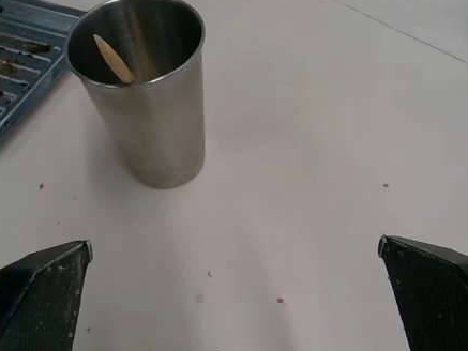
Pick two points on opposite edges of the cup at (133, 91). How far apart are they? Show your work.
Real size ≈ 5.7 cm
Edges: (87, 91), (202, 91)
Size in pixels = 202 − 87 = 115 px
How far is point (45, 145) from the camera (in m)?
0.28
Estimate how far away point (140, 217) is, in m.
0.25
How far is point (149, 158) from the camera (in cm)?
23.5
